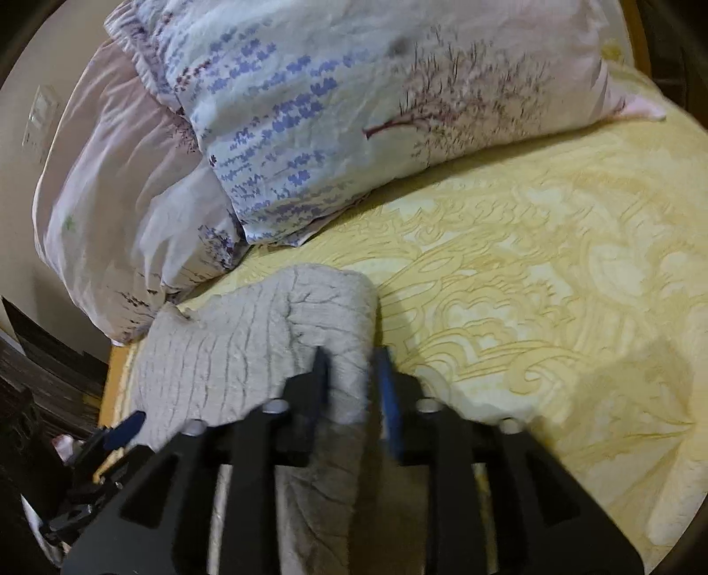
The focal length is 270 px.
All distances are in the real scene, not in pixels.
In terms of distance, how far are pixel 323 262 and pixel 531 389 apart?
164mm

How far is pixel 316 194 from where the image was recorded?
19.7 cm

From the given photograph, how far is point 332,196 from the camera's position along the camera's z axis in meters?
0.200

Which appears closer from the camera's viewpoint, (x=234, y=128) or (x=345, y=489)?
(x=345, y=489)

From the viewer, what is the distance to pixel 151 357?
0.200 metres

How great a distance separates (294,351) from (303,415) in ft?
0.151

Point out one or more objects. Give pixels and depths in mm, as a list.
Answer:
- sweater (248, 354): 136 mm
- bedspread (553, 287): 110 mm

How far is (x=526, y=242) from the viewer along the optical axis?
129mm

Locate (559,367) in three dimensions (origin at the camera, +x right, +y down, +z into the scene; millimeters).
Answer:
(92, 35, 92)

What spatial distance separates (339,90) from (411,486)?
218mm

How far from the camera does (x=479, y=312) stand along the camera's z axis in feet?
0.416

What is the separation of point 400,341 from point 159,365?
206 mm

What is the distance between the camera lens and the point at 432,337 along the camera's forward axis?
13.4 centimetres

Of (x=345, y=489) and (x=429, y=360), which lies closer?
(x=345, y=489)

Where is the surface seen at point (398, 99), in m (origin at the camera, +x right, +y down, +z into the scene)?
(0.029, -0.118, 0.138)

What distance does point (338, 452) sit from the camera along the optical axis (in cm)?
8.8

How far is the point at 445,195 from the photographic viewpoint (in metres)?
0.179

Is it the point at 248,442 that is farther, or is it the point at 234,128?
the point at 234,128
